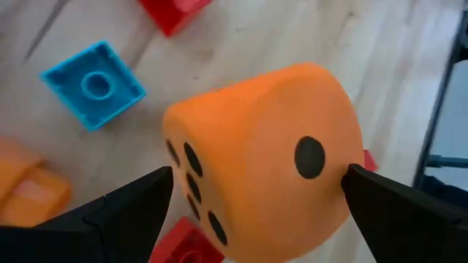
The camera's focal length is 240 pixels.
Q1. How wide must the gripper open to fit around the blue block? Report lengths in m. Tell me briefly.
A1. Just about 0.032 m.

